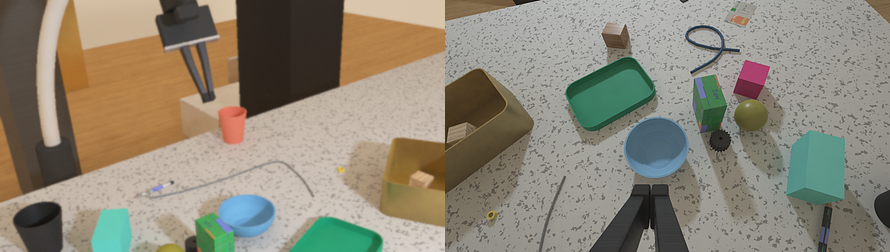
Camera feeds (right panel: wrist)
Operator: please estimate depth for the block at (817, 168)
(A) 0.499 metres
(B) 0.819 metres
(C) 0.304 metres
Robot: (C)
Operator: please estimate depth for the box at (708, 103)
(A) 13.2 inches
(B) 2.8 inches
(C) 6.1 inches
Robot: (A)
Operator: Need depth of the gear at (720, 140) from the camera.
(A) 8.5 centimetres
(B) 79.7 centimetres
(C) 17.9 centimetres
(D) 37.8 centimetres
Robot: (D)
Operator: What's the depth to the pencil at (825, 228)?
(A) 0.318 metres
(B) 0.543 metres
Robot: (A)
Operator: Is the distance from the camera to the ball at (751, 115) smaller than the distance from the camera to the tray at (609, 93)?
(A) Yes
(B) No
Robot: (A)
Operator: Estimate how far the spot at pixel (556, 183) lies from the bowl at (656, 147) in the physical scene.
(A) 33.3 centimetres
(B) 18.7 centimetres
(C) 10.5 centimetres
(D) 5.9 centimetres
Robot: (B)
